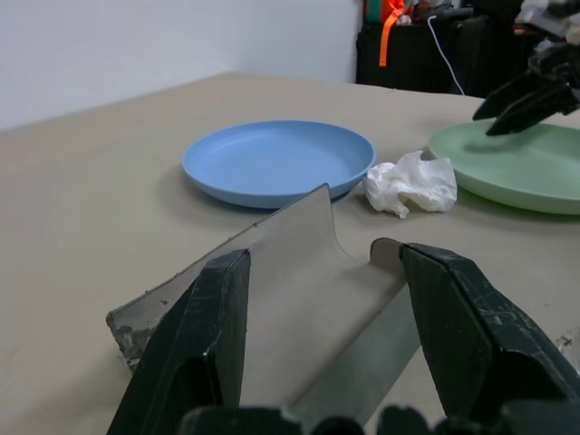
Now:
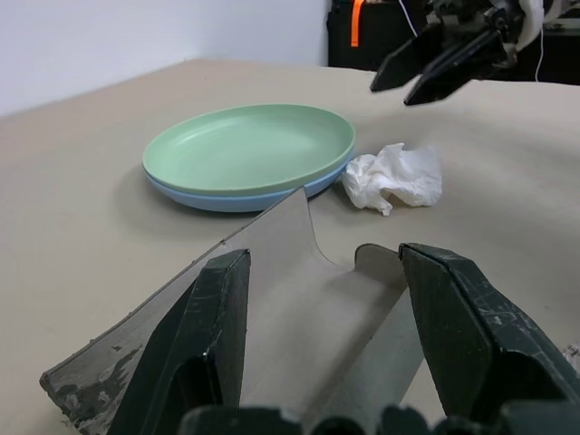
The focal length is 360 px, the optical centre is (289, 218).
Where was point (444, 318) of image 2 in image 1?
on the gripper
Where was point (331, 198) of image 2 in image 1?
[352, 201]
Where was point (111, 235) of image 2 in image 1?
[152, 223]
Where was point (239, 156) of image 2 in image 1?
[268, 161]
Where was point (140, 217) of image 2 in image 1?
[178, 209]
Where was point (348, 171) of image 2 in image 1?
[369, 176]
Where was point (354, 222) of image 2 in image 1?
[372, 223]
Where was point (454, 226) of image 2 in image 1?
[466, 230]
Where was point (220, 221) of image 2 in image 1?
[249, 216]
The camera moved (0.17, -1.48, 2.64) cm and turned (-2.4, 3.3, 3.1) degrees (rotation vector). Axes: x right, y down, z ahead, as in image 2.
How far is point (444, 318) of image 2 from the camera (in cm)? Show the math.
Match in image 1: it moves with the camera, so can't triangulate
Depth by eye ≈ 7.6 cm
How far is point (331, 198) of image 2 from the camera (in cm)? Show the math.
Match in image 1: (352, 201)
Lens distortion: small
Without the rotation = (352, 201) rotated by (2.4, -3.3, -3.1) degrees = (330, 183)
Parallax in y = 183 − 198 = -15 px
Pixels from centre = 183 − 218 = -35 px
Depth = (focal length × move down − pixels from centre × move ahead) ÷ parallax = (360 × (-1.48) − (-35) × 2.64) ÷ (-15) = (-532.8 − (-92.4)) ÷ (-15) = -440.4 ÷ (-15) = 29.4 cm
